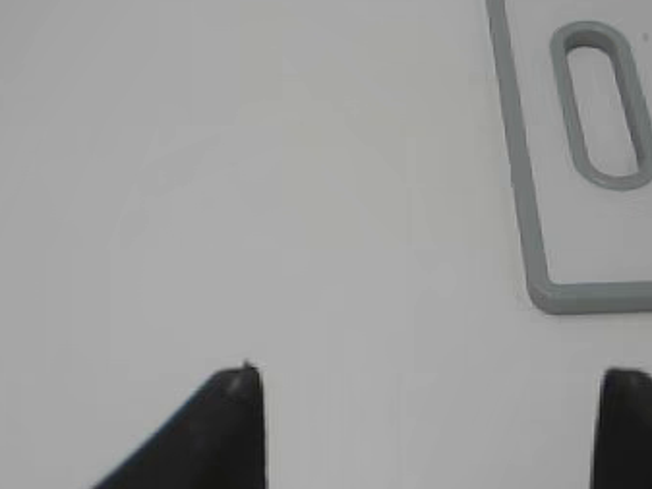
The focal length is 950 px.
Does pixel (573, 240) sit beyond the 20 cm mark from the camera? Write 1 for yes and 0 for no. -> 1
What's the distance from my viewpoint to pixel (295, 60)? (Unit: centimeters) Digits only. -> 48.9
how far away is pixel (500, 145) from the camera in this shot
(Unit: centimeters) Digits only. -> 44.3
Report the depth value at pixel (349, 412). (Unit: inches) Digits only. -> 14.6
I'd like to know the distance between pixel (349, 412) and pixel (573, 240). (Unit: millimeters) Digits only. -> 122
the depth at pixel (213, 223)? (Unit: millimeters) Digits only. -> 431
